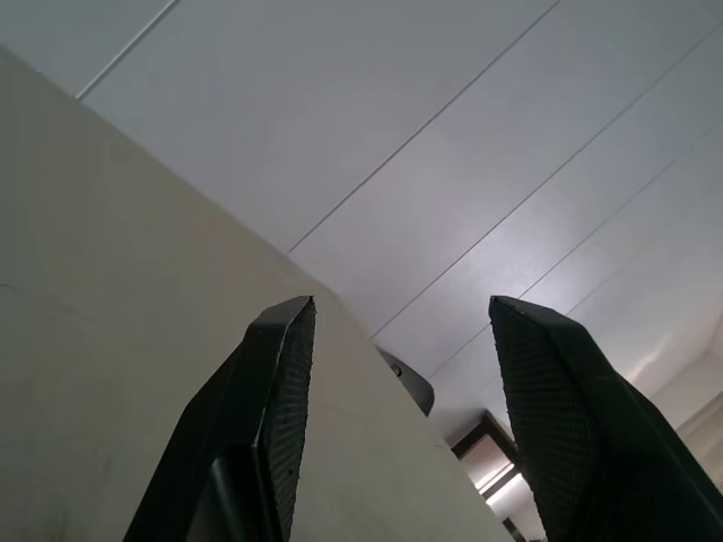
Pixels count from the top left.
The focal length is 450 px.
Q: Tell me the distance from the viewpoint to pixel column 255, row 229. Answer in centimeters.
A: 75.2 cm.
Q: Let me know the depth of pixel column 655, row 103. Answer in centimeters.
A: 96.7 cm.
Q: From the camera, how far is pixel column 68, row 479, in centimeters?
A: 14.7 cm.
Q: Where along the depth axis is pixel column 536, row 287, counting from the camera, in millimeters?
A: 1158 mm.
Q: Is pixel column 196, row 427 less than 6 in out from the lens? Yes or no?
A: Yes.
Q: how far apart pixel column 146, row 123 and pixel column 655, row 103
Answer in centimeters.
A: 102.7 cm.
